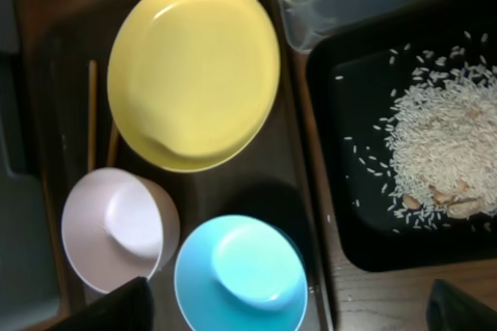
Which way is the light-blue bowl at (239, 276) from the fingertips, left or right, and how far? (Unit: cm) Roughly is fine. Answer in a sentence.
Measured sideways from the fingers, the position of the light-blue bowl at (239, 276) is 5 cm to the left.
Tool tip moves 30 cm along its heading. Still short of the light-blue bowl at (239, 276) afterwards? Yes or no?
No
How should I move — left/right, up/down — so the gripper aims at the yellow plate at (195, 61)? (Unit: cm) Roughly is fine. Answer in a sentence.
The sideways and vertical offset from the gripper's axis to the yellow plate at (195, 61) is 9 cm to the left and 4 cm up.
would 60 cm of forward travel leave the gripper short of the yellow plate at (195, 61)
Yes or no?
No
